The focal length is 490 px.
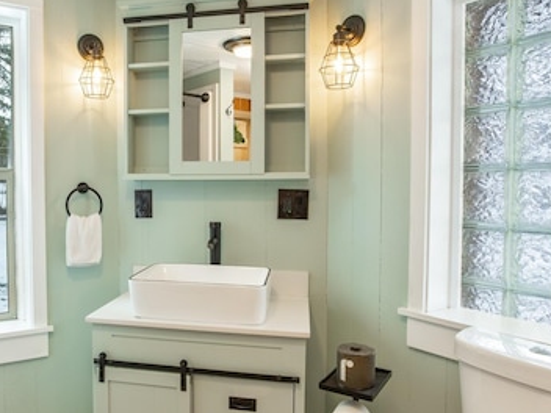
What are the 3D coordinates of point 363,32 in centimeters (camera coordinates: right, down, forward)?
(34, -71, 210)

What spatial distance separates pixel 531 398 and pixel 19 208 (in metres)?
2.00

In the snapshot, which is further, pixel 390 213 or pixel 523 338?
pixel 390 213

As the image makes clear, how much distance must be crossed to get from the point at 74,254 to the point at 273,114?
1098mm

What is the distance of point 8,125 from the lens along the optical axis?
2052mm

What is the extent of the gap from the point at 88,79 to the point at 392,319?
167cm

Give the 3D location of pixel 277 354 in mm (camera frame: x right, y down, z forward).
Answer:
(0, 519, 1726)

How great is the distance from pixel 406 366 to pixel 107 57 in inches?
73.9

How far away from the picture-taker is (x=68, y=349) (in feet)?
7.08

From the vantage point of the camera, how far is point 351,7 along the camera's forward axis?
2143mm

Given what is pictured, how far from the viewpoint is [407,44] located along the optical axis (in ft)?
6.42

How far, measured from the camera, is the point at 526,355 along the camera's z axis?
4.73 feet

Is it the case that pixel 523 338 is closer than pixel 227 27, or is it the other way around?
pixel 523 338

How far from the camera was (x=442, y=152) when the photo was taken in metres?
1.95

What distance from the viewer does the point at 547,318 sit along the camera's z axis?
5.89 ft

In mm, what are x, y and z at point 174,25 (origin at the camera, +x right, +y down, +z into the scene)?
(-453, -801, 2124)

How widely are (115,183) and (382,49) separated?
1.32 meters

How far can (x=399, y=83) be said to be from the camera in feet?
6.52

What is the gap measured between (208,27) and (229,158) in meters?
0.58

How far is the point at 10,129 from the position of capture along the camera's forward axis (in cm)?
205
